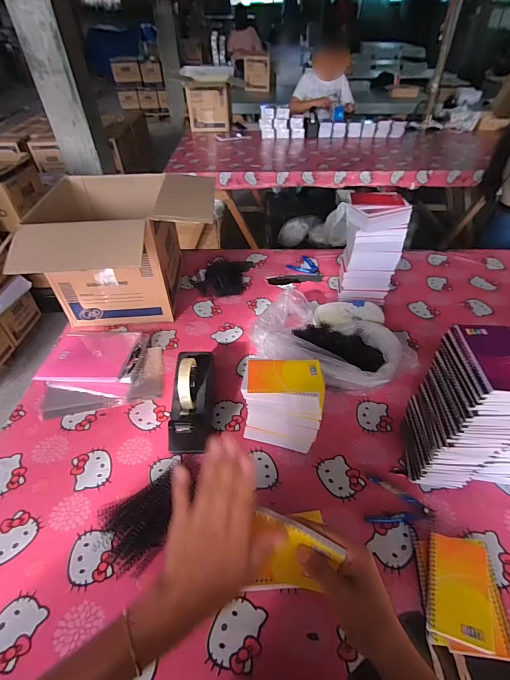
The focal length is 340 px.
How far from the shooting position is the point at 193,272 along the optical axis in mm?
1192

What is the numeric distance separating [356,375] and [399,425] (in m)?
0.145

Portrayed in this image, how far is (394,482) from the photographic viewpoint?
62.8 centimetres

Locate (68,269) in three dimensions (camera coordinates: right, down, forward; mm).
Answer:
(-433, -162, 819)

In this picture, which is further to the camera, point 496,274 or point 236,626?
point 496,274

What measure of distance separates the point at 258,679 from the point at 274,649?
3.8 cm

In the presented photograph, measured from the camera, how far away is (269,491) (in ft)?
2.048

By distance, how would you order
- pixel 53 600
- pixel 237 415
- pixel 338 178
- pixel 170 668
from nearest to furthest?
pixel 170 668, pixel 53 600, pixel 237 415, pixel 338 178

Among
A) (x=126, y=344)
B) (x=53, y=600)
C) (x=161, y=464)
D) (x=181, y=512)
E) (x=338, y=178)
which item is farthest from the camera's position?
(x=338, y=178)

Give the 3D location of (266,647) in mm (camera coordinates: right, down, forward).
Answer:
(16, 430, 464)

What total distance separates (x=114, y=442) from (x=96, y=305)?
0.412 metres

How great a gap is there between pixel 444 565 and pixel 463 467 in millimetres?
163

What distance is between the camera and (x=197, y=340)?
3.081 ft

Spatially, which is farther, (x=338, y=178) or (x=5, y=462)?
(x=338, y=178)

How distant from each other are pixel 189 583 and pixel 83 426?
525mm

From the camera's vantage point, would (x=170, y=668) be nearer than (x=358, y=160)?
Yes

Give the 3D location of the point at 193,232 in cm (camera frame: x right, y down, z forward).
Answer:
(-41.1, -72.2, 236.1)

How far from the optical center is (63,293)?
90.5 centimetres

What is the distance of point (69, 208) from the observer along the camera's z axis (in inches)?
40.64

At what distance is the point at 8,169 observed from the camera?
2.023 metres

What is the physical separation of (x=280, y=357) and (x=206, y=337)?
258 mm

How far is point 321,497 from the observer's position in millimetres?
614

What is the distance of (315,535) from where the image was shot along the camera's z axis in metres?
0.346
